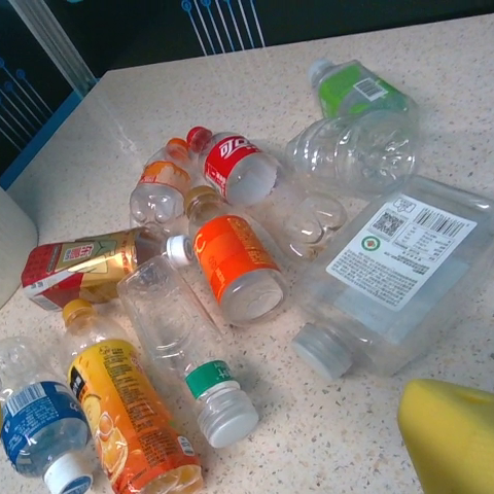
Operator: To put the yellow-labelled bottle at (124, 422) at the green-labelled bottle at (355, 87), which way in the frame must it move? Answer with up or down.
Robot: Up
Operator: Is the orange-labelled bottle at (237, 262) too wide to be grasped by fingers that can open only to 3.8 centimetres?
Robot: Yep
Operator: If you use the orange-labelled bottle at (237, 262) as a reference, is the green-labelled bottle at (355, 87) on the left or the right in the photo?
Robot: Right
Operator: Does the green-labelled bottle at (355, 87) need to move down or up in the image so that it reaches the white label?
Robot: Down
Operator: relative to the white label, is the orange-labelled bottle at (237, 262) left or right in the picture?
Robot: Left
